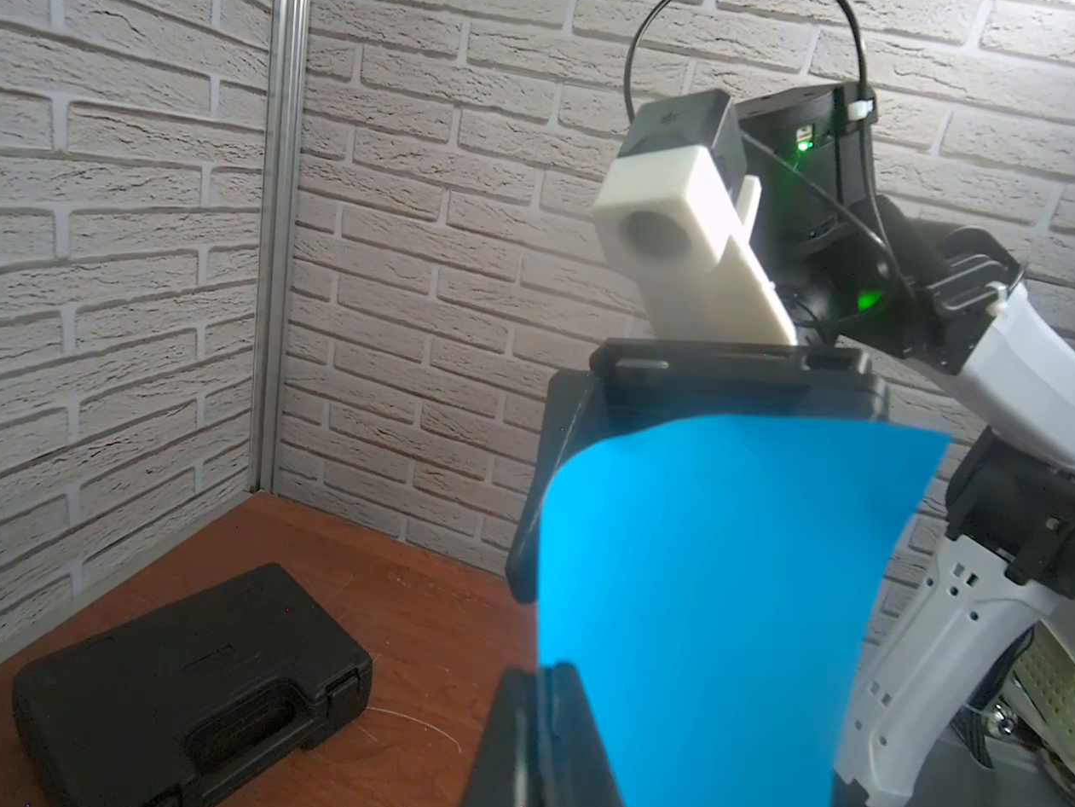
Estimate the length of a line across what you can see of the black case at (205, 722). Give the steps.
Physical size ≈ 17.5 cm
Endpoints: (157, 609), (234, 789)
Size in the image = √((234 - 157)² + (789 - 609)²) = 196 px
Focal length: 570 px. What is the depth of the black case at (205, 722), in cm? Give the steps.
Distance from the camera = focal length × physical size / size in the image = 570 × 17.5 / 196 = 50.9 cm
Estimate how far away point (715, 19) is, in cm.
63.3
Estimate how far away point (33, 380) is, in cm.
55.0
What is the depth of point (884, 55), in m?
0.597
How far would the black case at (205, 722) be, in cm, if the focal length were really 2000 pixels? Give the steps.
Distance from the camera = focal length × physical size / size in the image = 2000 × 17.5 / 196 = 178.6 cm
